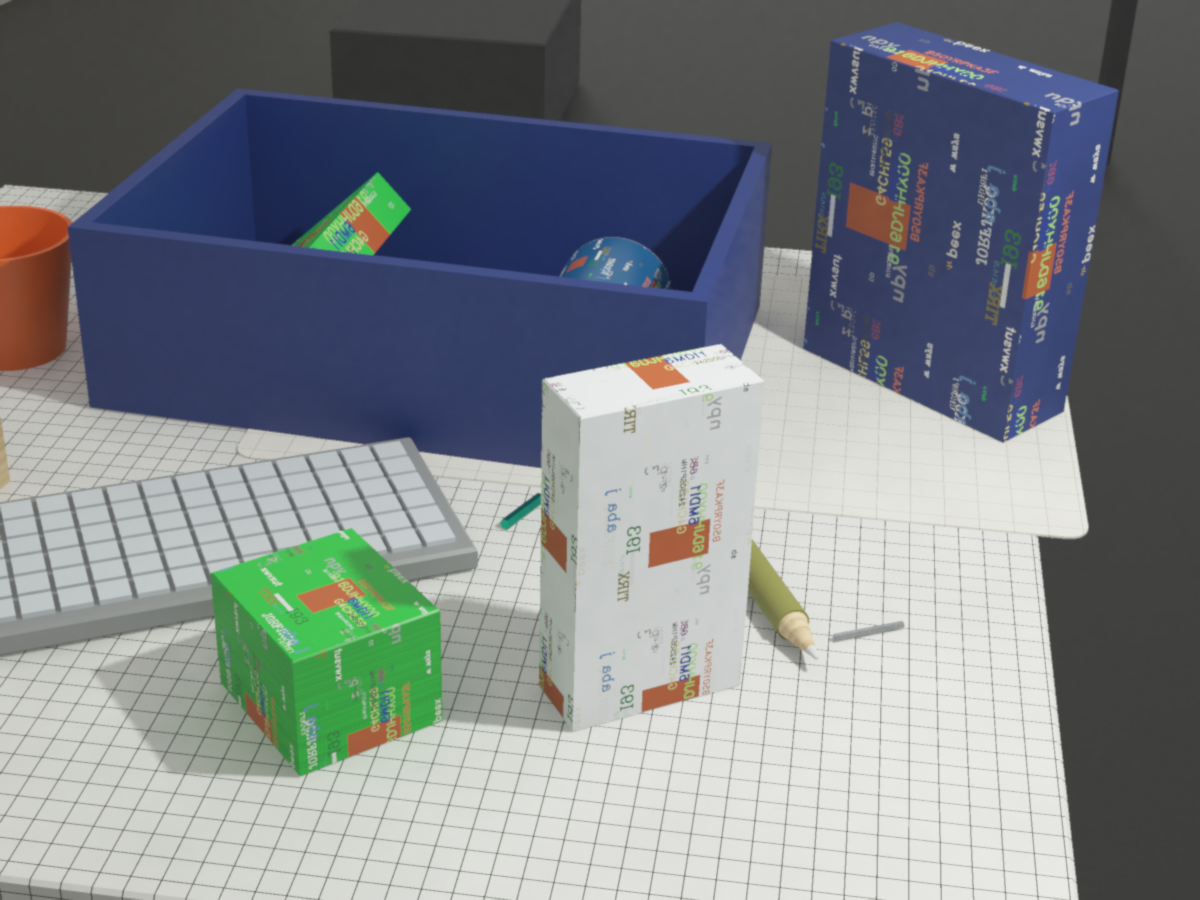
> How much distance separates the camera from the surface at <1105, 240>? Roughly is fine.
around 340 cm
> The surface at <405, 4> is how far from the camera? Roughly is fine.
around 380 cm
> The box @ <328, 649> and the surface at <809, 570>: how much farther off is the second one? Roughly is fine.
around 18 cm
